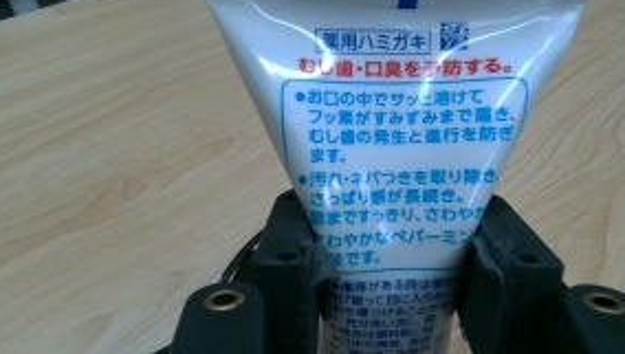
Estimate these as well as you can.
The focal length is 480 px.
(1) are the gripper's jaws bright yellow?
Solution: no, they're black.
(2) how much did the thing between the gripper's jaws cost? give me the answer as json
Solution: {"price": null, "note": "can't tell the price from the photo"}
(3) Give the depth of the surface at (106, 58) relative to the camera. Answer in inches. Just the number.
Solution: 12.0
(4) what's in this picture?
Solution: a black gripper is holding a white toothpaste tube with blue and red japanese text, above a light wood-grain surface.
